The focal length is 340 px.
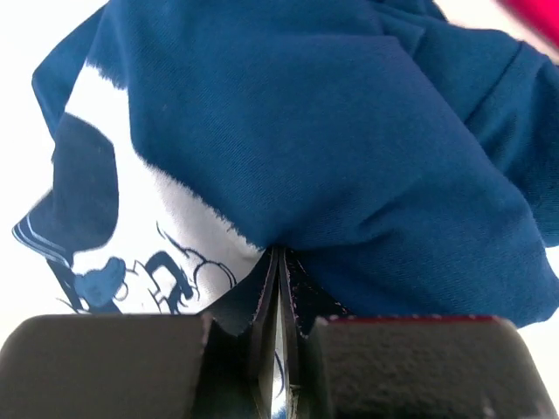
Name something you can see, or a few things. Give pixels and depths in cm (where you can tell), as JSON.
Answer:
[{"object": "red shirt", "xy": [543, 16]}, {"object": "navy t-shirt", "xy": [349, 131], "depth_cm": 10.0}]

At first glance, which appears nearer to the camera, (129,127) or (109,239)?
(129,127)

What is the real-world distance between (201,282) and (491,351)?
12.1 centimetres

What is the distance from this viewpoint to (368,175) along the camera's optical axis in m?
0.102

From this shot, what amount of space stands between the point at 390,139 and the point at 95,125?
10.2 centimetres

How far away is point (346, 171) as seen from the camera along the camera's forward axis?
103 millimetres

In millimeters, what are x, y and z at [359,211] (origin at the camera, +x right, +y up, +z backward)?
(24, 2, -106)

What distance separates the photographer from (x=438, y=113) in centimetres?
9.8

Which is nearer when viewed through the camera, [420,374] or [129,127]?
[420,374]

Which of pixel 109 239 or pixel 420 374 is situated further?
pixel 109 239

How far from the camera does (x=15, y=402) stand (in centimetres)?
2.9

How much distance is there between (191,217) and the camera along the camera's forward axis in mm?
129

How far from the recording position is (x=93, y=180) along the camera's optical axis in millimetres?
135

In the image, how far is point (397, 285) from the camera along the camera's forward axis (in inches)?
4.44

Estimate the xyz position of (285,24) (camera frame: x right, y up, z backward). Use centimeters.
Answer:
(0.1, 5.7, -10.0)

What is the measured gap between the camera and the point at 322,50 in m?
0.097

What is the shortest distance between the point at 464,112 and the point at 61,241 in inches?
6.54

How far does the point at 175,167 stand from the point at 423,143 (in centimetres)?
8.1
